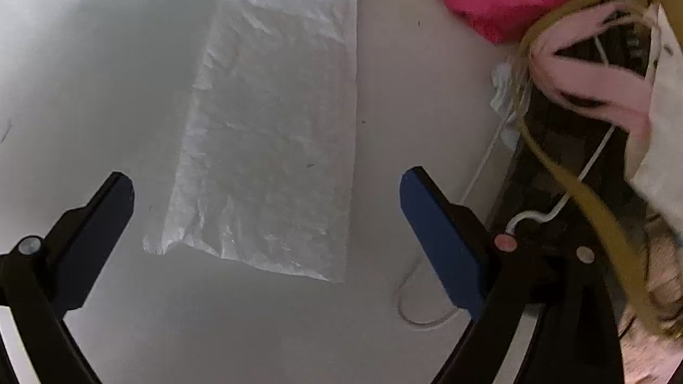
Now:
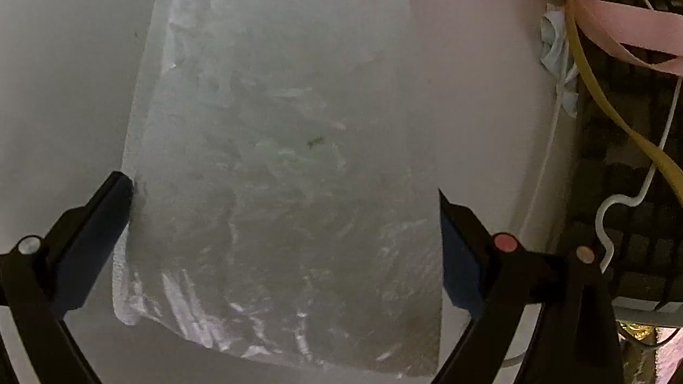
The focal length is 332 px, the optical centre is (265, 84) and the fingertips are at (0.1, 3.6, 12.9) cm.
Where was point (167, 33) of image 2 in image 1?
[205, 64]
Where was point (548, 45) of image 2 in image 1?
[496, 91]
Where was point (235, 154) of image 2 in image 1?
[243, 164]
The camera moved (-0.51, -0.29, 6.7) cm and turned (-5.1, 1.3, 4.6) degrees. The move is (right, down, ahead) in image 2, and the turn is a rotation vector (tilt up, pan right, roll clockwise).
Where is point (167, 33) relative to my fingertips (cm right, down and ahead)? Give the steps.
Match in image 1: (205, 64)
Lens distortion: too large to triangulate
Depth by eye: about 14.3 cm
Right of the camera: about -4.4 cm
Down from the camera: about -2.3 cm
Offset = (right, down, depth) - fingertips = (-4.4, -2.3, 14.3) - (0.1, 3.6, 12.9) = (-4.5, -5.9, 1.4) cm
Is that point where the fingertips would close? no
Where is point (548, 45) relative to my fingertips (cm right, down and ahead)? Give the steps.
Match in image 1: (496, 91)
Lens distortion: too large to triangulate
Depth by eye: about 16.2 cm
Right of the camera: about 19.1 cm
Down from the camera: about -2.6 cm
Offset = (right, down, depth) - fingertips = (19.1, -2.6, 16.2) - (0.1, 3.6, 12.9) = (19.0, -6.2, 3.3) cm
Is that point where the fingertips would close? no
